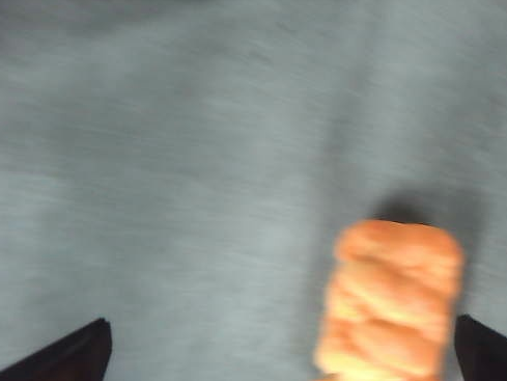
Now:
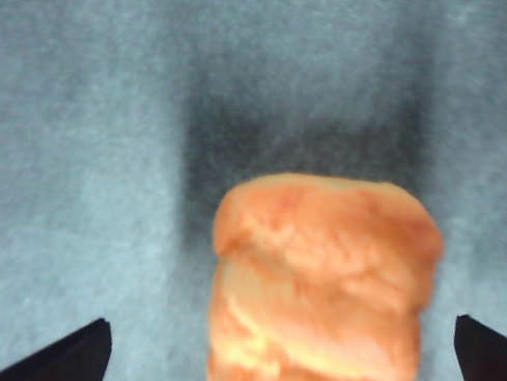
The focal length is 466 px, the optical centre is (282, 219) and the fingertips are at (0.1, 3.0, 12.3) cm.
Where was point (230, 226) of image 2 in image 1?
[347, 243]
